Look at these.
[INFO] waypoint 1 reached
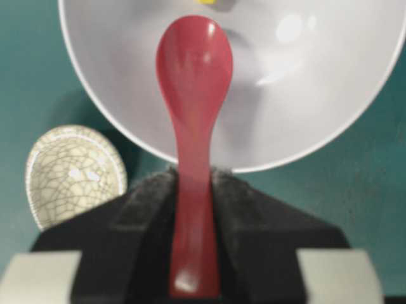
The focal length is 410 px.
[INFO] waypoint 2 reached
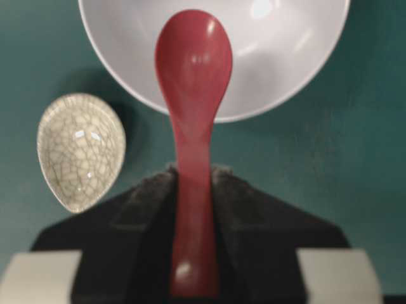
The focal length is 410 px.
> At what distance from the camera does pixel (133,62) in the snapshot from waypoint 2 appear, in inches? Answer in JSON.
{"answer_in": 9.8}
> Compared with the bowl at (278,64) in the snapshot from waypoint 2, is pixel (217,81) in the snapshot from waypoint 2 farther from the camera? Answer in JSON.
{"answer": false}
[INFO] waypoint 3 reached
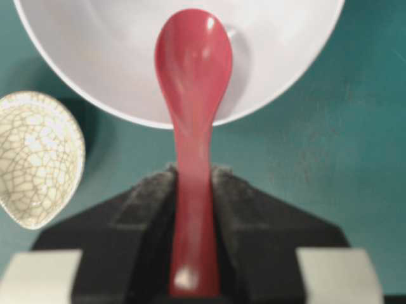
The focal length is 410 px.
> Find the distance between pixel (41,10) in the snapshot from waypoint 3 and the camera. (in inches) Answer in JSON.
{"answer_in": 7.5}
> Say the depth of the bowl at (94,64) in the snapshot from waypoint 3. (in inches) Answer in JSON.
{"answer_in": 8.2}
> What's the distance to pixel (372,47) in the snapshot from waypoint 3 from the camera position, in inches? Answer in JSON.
{"answer_in": 10.1}
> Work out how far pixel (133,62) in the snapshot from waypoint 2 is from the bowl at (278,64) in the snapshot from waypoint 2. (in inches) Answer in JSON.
{"answer_in": 3.6}
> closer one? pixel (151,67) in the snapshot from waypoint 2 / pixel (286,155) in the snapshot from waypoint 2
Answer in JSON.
{"answer": "pixel (151,67) in the snapshot from waypoint 2"}
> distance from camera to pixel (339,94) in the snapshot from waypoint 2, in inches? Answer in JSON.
{"answer_in": 12.0}
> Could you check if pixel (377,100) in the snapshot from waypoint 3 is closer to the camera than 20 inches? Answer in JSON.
{"answer": true}
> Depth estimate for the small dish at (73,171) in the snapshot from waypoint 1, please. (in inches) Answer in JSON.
{"answer_in": 10.7}
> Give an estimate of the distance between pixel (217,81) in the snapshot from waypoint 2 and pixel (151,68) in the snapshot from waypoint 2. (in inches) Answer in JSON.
{"answer_in": 4.0}
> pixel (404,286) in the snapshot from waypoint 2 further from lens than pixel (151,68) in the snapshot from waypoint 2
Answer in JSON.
{"answer": true}
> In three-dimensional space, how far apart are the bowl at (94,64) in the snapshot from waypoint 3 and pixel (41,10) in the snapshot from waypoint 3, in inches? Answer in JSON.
{"answer_in": 1.3}
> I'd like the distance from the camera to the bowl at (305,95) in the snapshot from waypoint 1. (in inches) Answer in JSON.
{"answer_in": 8.3}
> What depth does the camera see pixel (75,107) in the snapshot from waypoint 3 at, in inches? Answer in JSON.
{"answer_in": 10.5}
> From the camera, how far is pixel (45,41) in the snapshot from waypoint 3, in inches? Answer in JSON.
{"answer_in": 7.4}
